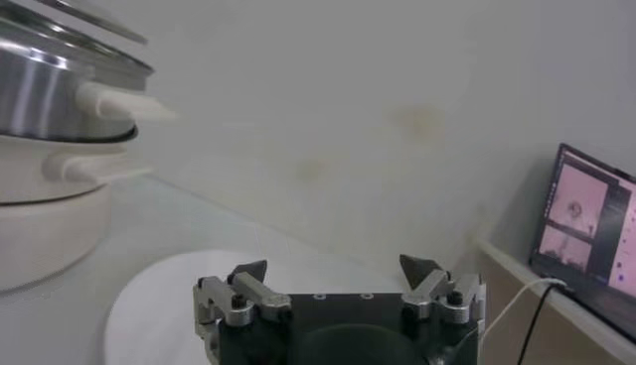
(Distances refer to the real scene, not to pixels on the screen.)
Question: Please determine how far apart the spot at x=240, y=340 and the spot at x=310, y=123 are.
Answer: 548mm

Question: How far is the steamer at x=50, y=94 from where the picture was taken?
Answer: Somewhere near 235mm.

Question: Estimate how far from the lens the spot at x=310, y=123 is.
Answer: The depth is 647mm.

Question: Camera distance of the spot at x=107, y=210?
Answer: It's roughly 366mm from the lens.

